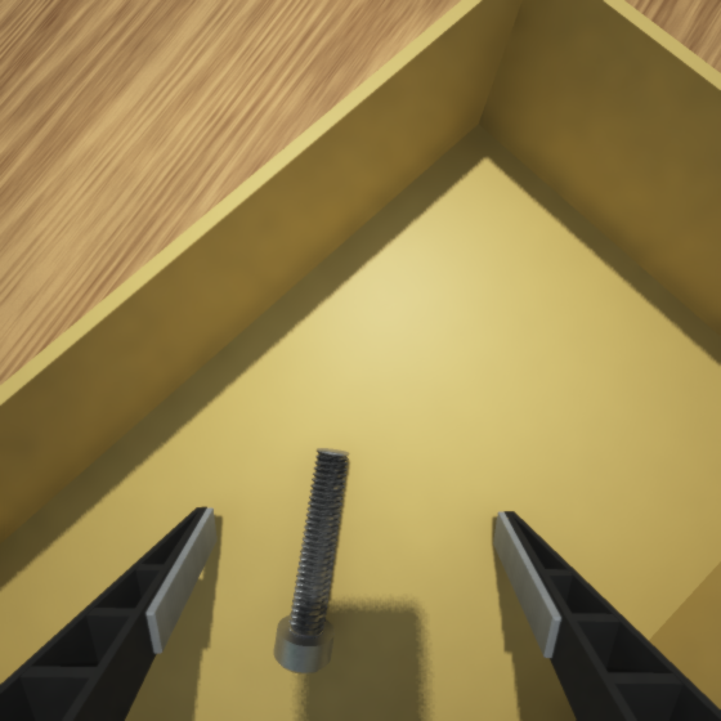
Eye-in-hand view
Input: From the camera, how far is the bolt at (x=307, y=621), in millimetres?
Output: 116 millimetres.
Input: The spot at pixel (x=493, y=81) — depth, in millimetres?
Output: 137 millimetres.
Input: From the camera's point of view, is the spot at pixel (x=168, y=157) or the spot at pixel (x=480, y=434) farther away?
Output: The spot at pixel (x=168, y=157).
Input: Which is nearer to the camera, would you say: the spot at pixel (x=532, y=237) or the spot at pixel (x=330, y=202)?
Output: The spot at pixel (x=330, y=202).
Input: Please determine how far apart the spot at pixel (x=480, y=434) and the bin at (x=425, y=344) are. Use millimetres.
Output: 39 millimetres.
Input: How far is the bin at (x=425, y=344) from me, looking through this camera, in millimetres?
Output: 143 millimetres.
